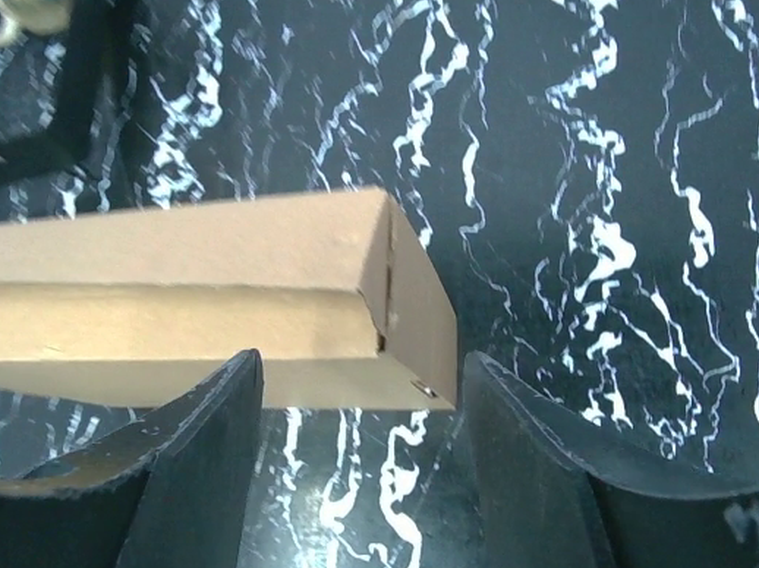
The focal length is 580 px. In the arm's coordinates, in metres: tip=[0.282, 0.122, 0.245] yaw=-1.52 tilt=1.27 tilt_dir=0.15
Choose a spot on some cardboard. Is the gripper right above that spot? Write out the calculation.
Cardboard: at (116, 308)
Going straight down, the gripper lands at: (476, 454)
Offset right in the picture: about -0.121 m
Offset up in the picture: about 0.044 m
Picture right, in the arm's axes = (cos(yaw), sin(yaw)) = (cos(-1.52), sin(-1.52)) = (0.051, -0.999)
Picture up, in the arm's axes = (-sin(yaw), cos(yaw)) = (0.999, 0.051)
Move = offset right * picture right + offset up * picture up = -0.121 * (0.051, -0.999) + 0.044 * (0.999, 0.051) = (0.038, 0.123) m
Goal = tip + move = (0.282, 0.122) + (0.038, 0.123) = (0.320, 0.245) m
Distance to move = sqrt(0.038^2 + 0.123^2) = 0.129 m
Lined up (within 0.02 m)? 0.129 >= 0.02, so no
